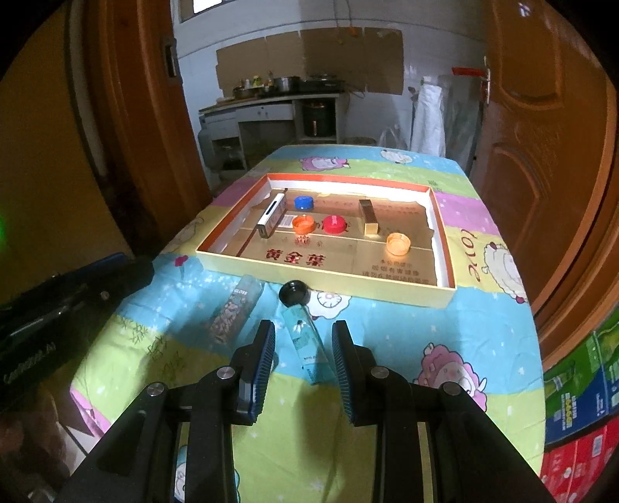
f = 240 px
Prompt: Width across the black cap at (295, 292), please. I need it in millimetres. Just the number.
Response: 32

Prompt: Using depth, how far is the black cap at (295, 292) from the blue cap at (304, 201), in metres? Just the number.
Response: 0.178

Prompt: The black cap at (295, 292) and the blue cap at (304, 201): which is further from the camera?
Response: blue cap

